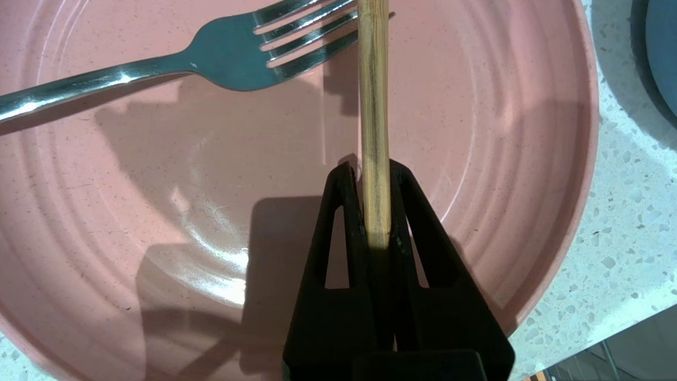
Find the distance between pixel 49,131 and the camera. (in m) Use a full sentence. From the viewpoint of this photo, pixel 49,131 is 0.131 m away.
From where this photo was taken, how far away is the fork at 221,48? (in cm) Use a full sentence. In this image, the depth of the fork at 221,48 is roughly 13.5 cm.
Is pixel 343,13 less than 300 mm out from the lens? Yep.
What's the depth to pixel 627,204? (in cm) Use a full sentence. The range from the camera to pixel 627,204 is 15.7 cm.
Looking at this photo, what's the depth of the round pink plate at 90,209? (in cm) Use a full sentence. The z-distance from the camera to the round pink plate at 90,209 is 13.2 cm.
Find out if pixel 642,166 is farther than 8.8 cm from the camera Yep.
